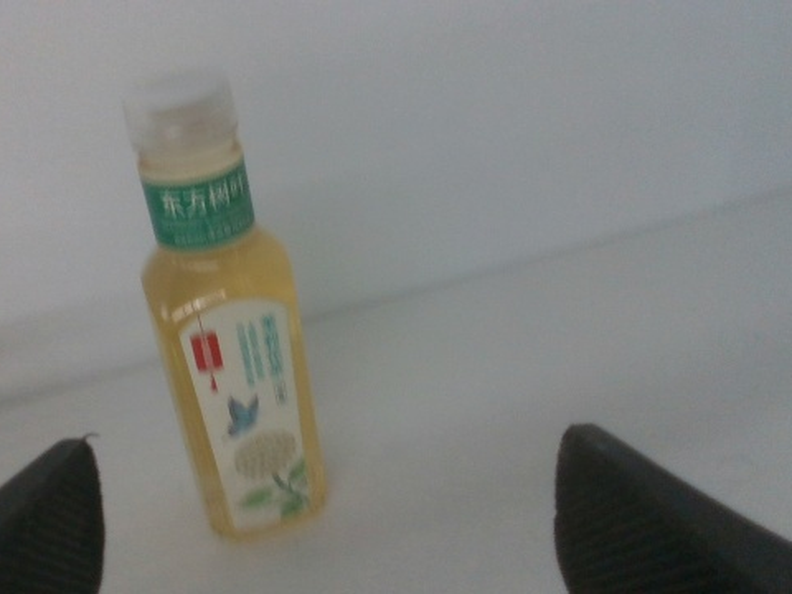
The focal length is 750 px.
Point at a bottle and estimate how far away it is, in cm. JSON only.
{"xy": [228, 314], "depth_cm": 29.6}
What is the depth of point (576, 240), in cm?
54.1
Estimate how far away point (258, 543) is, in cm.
35.7
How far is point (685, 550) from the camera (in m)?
0.083
